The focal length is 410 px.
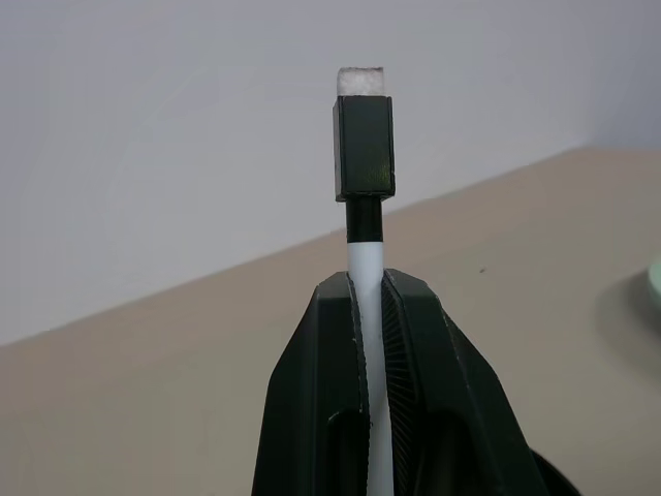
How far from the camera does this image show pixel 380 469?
8.3 cm

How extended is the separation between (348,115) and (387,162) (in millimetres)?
15

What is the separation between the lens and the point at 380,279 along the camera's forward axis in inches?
3.75

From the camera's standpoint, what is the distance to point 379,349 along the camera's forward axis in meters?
0.089

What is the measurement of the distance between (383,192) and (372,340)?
3.4cm

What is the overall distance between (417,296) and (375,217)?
0.027 metres

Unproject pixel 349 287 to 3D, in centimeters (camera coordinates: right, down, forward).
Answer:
(0.4, 0.8, 8.5)

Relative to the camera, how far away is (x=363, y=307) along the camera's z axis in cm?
9.2

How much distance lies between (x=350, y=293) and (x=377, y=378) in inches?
0.87

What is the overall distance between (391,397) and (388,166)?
0.052 metres

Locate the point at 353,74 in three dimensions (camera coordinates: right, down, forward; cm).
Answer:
(0.6, -4.4, 10.2)

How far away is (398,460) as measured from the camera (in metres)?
0.071

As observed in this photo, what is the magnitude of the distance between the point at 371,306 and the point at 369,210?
2.3cm

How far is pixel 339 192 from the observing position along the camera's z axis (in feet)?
0.319

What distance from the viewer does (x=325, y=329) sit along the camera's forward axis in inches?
2.73

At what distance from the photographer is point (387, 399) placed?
78mm

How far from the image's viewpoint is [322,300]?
0.077 metres

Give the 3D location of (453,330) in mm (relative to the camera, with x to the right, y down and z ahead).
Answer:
(21, 14, 71)
